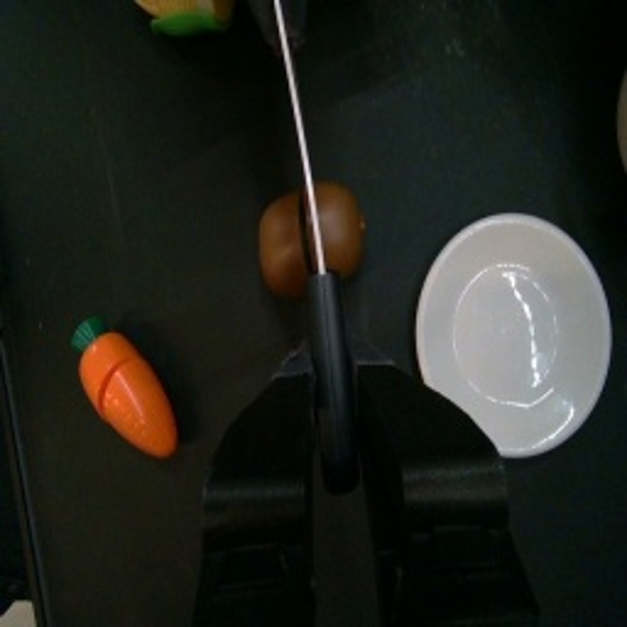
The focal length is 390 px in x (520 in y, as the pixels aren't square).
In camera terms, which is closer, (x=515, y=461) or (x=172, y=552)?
(x=515, y=461)

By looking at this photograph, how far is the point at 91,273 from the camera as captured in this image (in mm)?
277

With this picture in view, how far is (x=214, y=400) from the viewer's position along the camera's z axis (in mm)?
252

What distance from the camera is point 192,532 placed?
249 millimetres

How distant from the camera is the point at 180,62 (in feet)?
0.91

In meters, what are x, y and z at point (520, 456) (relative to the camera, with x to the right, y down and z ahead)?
(0.110, 0.058, 0.205)

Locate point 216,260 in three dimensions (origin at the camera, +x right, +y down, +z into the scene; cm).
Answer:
(-6.7, -2.6, 25.9)

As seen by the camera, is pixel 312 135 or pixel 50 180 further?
pixel 50 180

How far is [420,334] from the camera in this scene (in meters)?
0.22

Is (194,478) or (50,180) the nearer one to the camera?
(194,478)

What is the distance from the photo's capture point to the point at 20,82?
0.30 meters

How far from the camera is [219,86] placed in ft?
0.89

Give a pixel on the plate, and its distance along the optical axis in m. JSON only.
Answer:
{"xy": [510, 331], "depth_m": 0.213}

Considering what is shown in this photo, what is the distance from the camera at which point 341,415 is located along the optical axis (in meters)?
0.11

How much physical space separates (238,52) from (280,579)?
0.885ft

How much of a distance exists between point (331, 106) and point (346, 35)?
0.125ft

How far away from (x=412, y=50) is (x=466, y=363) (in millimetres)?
152

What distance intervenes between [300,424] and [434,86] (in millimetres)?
213
